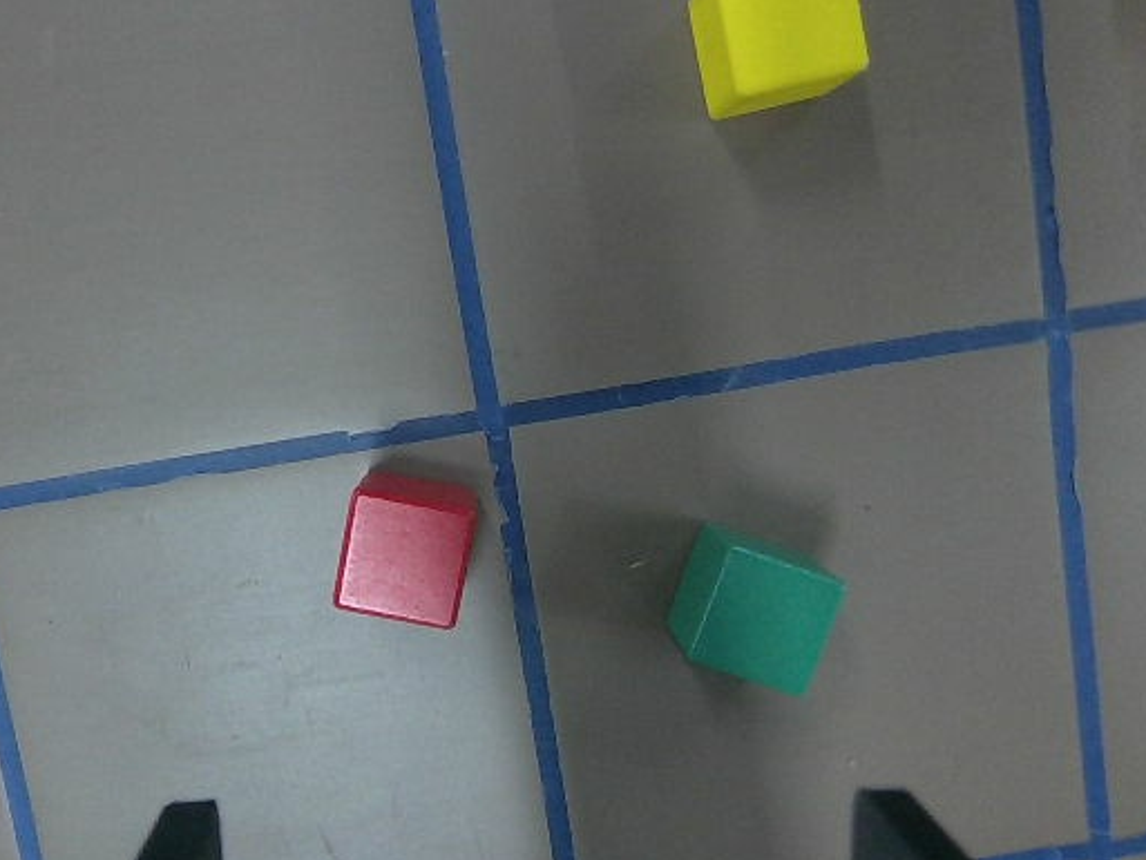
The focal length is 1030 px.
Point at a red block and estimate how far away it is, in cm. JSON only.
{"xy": [409, 526], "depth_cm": 39.7}
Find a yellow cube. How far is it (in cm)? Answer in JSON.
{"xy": [778, 23], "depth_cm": 37.8}
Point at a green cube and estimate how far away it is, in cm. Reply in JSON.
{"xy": [751, 615], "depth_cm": 40.3}
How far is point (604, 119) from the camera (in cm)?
42.9
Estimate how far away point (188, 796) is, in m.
0.470
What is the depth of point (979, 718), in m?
0.458
